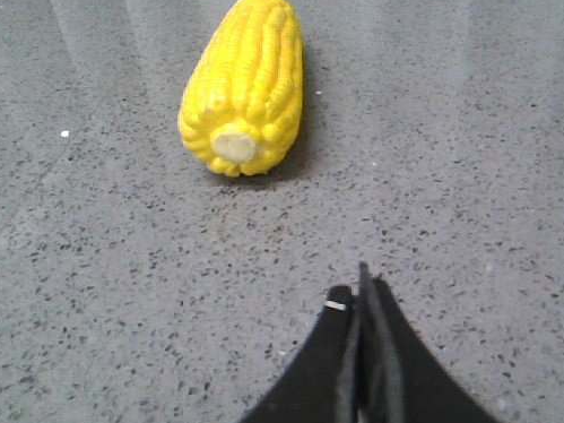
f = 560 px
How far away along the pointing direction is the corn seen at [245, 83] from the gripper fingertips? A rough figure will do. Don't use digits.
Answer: thirteen centimetres
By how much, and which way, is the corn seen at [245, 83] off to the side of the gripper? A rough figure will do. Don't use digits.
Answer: five centimetres to the left
